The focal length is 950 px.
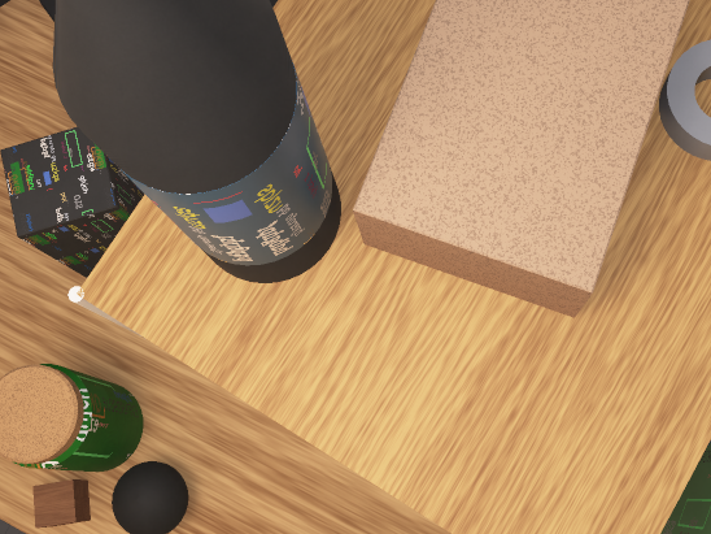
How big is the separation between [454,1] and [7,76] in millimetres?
548

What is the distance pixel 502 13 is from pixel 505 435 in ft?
0.655

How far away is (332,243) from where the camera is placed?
0.486 meters

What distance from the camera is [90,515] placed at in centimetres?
75.8

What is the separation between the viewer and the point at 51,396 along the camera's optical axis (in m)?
0.639

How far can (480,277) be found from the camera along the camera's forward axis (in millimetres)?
457

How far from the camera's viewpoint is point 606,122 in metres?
0.422

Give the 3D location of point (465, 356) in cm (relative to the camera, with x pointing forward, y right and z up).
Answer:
(46.7, 5.4, -4.4)

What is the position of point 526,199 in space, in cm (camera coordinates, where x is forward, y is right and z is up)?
(41.8, 7.5, 3.0)

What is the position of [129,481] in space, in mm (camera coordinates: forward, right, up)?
(711, -167, -158)

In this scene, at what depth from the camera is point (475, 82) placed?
43.3cm

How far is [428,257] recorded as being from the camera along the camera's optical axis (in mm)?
458

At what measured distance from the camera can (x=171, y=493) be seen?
711 millimetres

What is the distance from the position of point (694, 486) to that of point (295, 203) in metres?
0.356

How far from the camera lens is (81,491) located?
29.42 inches
